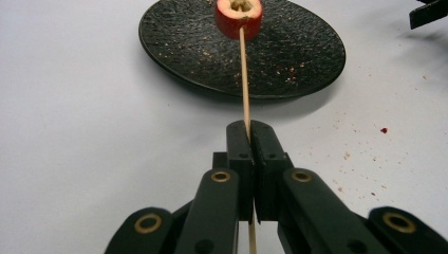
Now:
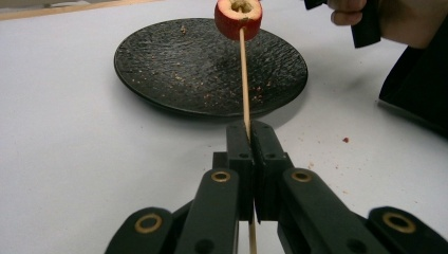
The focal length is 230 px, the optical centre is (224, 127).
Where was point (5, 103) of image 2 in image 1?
[29, 72]
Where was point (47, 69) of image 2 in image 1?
[67, 38]
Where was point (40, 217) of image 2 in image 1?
[71, 194]
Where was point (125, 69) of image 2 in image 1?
[150, 41]
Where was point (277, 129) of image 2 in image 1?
[309, 115]
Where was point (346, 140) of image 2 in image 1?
[384, 130]
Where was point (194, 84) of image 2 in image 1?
[223, 61]
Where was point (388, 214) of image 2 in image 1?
on the gripper
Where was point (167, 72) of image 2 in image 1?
[194, 47]
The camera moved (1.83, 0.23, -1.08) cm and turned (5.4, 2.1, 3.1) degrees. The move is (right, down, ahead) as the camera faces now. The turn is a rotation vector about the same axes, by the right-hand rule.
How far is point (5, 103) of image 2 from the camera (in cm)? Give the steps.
Same point in image 1: (29, 72)
Lens distortion: small
Corrected for the turn = (29, 72) rotated by (-5.4, -2.1, -3.1) degrees = (15, 104)
Parallax in x = 15 - 5 = 10 px
Pixels from centre = 15 - 224 = -209 px
Depth = (focal length * move right - pixels from centre * move ahead) / parallax = (230 * 1.83 - (-209) * (-1.08)) / 10 = (420.9 - 225.72) / 10 = 195.18 / 10 = 19.5 cm
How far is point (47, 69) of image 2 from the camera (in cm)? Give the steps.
Same point in image 1: (67, 38)
Lens distortion: small
Corrected for the turn = (67, 38) rotated by (-5.4, -2.1, -3.1) degrees = (55, 69)
Parallax in x = 55 - 47 = 8 px, too small to triangulate
Depth by eye ≈ 24.6 cm
